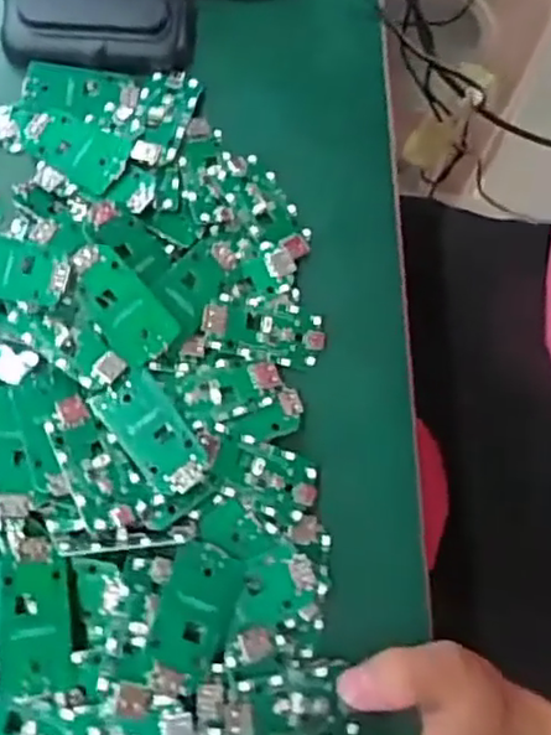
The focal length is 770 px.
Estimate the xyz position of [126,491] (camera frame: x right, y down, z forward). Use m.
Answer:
(-0.068, 0.056, 0.357)

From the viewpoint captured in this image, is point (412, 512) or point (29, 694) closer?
point (29, 694)

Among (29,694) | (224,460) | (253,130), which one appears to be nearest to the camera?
(29,694)

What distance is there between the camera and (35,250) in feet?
1.21

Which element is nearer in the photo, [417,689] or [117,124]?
[417,689]

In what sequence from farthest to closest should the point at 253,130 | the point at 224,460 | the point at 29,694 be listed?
the point at 253,130, the point at 224,460, the point at 29,694

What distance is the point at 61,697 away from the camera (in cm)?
34.2

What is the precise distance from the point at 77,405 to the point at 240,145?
0.17 meters

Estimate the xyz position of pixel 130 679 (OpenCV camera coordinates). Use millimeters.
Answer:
(-62, 131, 340)

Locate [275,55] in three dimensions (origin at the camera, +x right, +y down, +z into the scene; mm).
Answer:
(1, -184, 438)

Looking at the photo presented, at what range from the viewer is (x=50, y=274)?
36.4 centimetres

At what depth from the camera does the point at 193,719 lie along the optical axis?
346 millimetres

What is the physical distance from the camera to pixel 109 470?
1.176ft

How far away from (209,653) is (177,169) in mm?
239

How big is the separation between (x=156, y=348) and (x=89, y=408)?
4.3 centimetres

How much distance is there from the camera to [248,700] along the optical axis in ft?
1.15

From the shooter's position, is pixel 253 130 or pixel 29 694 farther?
pixel 253 130

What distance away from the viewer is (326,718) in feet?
1.20

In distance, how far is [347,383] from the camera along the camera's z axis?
0.41 m

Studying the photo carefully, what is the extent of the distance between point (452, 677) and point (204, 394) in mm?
165

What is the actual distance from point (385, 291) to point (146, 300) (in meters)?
0.13

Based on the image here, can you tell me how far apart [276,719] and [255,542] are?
0.241ft

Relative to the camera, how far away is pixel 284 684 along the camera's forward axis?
14.16 inches
